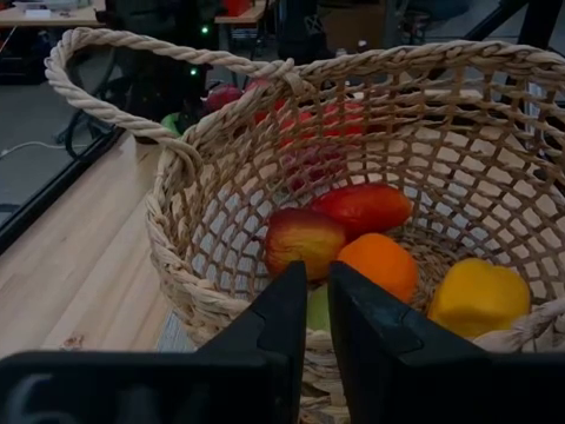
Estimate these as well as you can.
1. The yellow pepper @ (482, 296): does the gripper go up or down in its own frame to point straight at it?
It's down.
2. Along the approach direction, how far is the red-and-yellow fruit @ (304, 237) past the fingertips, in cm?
Still 18 cm.
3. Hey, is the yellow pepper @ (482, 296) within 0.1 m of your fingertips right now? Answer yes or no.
No
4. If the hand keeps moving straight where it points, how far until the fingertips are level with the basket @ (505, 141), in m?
I'd say 0.22 m.
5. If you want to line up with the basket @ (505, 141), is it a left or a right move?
I'm going with right.
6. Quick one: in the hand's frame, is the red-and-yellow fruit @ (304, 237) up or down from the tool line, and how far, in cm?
It's 6 cm down in the gripper's frame.
